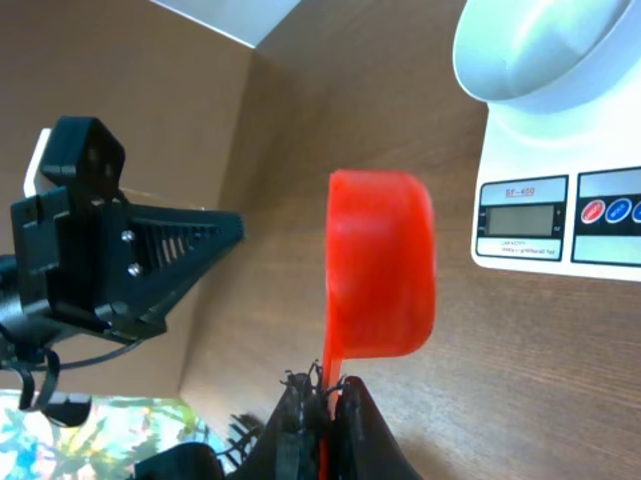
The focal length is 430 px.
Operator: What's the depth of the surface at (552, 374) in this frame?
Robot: approximately 27.1 centimeters
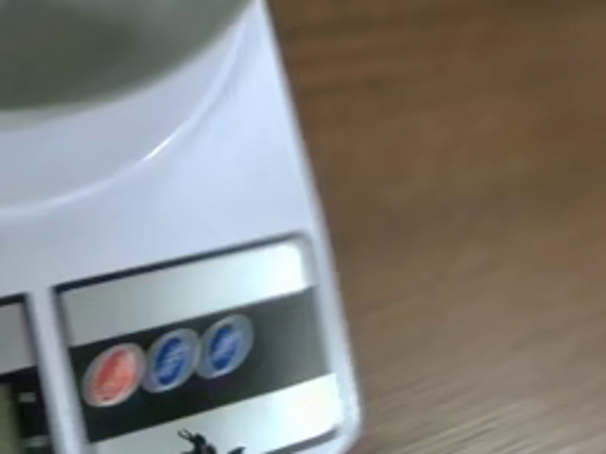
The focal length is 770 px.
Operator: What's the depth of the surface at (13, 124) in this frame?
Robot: approximately 12.0 centimeters
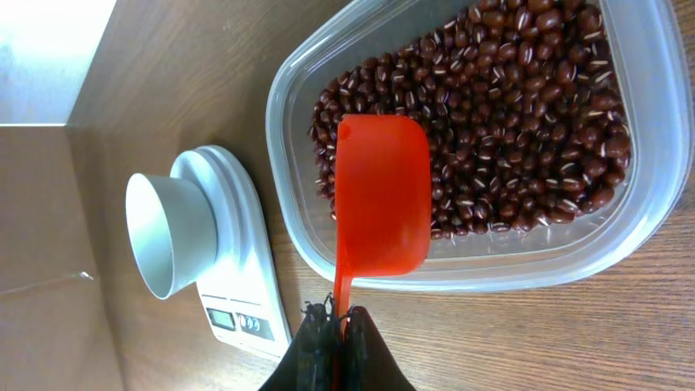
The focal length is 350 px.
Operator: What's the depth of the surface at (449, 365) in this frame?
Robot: approximately 22.2 centimeters
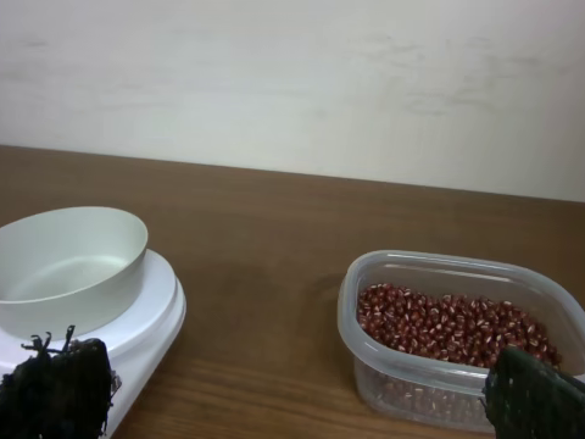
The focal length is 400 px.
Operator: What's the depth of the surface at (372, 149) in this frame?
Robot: approximately 59.7 centimeters
